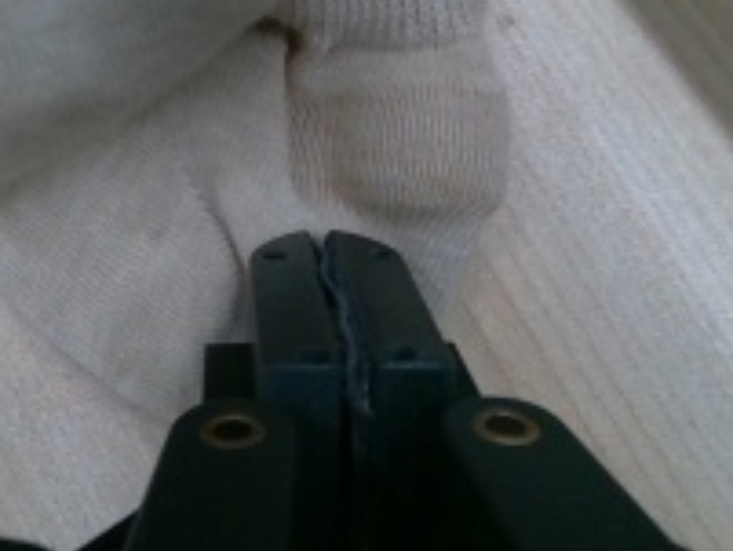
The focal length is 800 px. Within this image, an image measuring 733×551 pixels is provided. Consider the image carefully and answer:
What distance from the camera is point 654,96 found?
121 mm

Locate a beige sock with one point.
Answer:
(82, 151)

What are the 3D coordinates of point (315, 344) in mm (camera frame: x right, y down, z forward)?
(-5, 6, 71)

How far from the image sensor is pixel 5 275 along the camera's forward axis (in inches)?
4.33

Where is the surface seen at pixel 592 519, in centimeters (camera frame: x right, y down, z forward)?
(1.5, 1.6, 5.5)

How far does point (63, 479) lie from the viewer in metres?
0.108

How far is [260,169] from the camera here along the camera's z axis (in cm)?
10.1

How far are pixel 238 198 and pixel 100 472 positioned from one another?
0.044 metres

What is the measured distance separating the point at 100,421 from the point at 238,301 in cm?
3.0

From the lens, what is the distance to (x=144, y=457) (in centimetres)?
11.0

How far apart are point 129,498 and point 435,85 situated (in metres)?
0.070

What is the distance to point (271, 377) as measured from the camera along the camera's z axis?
68mm

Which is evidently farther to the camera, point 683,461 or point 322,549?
point 683,461

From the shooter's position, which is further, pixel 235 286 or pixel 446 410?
pixel 235 286

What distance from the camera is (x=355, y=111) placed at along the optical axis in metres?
0.099

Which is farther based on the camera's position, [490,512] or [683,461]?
[683,461]

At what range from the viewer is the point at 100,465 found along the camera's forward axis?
0.358 feet

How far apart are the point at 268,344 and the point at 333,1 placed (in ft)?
0.153
